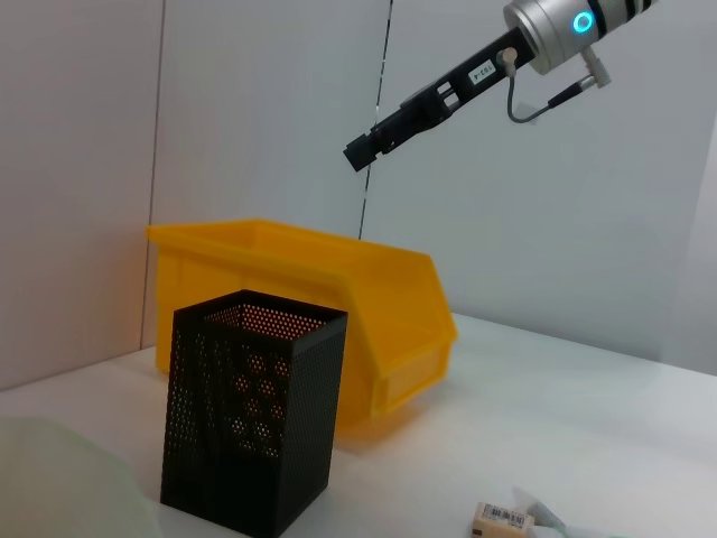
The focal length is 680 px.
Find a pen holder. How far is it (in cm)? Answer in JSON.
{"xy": [253, 415], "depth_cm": 34.4}
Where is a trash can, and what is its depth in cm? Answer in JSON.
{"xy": [301, 290], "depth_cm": 46.6}
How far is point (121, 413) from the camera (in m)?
0.48
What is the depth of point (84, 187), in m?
0.52
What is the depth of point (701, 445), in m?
0.56
